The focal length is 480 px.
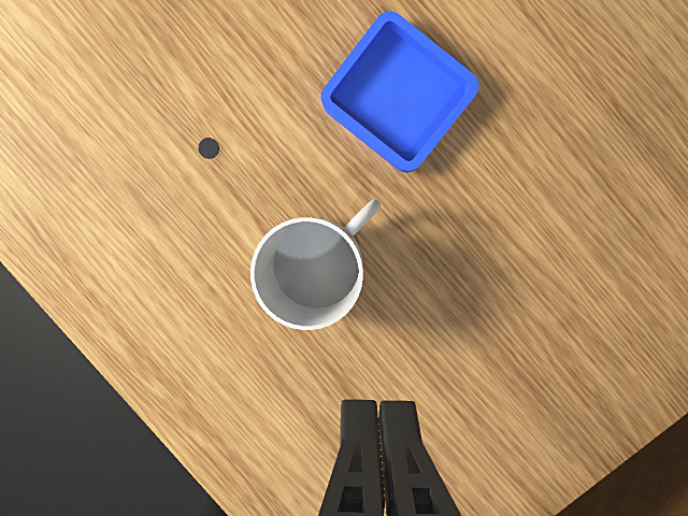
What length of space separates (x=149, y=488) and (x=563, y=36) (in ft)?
4.189

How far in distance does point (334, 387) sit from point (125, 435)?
3.127 ft

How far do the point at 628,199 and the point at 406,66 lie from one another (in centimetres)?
23.2

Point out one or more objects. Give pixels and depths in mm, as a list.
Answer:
- tray [399, 91]: 425 mm
- mug [310, 270]: 438 mm
- coin [209, 147]: 436 mm

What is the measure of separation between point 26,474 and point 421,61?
136.2cm

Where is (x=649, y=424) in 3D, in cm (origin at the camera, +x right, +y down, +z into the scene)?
(28.4, 15.4, 44.1)

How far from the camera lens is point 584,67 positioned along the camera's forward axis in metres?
0.420

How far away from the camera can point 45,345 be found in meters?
1.165

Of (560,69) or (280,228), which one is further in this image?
(560,69)

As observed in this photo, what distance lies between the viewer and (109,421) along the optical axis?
3.849 feet

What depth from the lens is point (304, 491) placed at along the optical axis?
18.04 inches

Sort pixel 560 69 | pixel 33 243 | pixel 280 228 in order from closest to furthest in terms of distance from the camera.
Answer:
pixel 280 228 < pixel 560 69 < pixel 33 243

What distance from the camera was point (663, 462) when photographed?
2.103 ft

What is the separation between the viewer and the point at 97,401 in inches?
46.09

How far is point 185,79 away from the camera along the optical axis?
43.4 cm

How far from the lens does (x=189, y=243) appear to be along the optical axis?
0.445 meters

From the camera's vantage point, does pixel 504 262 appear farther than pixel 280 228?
Yes

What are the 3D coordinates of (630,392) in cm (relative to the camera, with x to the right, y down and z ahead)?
(26.5, 12.5, 43.9)
